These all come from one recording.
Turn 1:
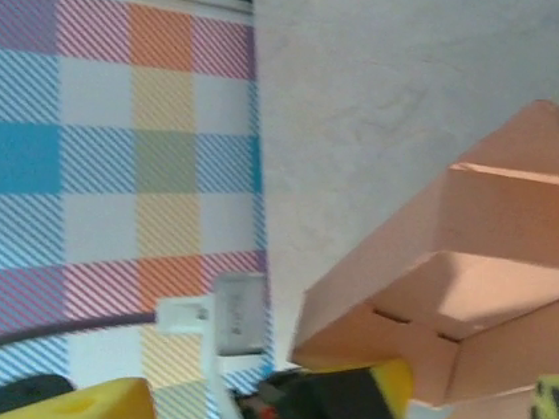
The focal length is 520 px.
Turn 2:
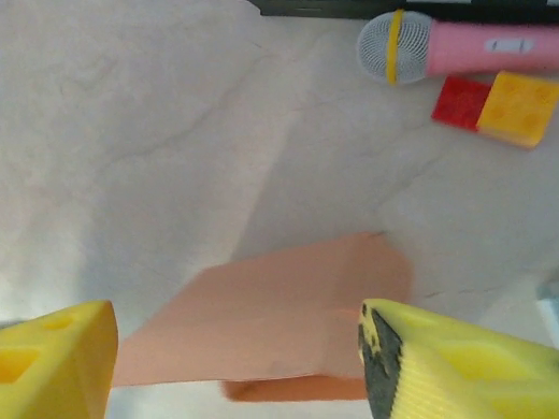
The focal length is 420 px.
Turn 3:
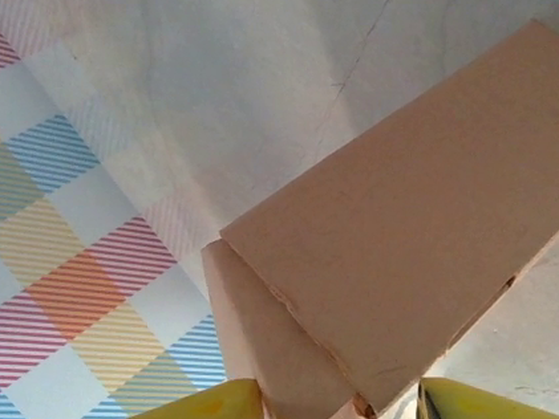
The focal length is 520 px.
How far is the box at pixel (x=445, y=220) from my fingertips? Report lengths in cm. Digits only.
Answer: 3.9
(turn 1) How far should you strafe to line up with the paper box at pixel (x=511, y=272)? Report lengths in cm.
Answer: right: 8.0
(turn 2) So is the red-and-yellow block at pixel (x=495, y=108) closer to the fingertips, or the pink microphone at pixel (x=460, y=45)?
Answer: red-and-yellow block
